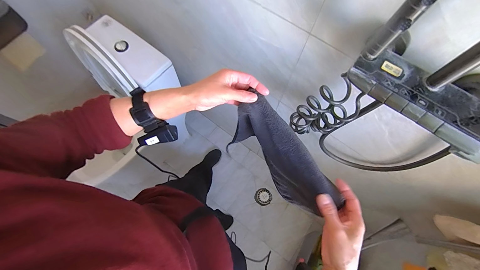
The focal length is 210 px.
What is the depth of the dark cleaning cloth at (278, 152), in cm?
47.0
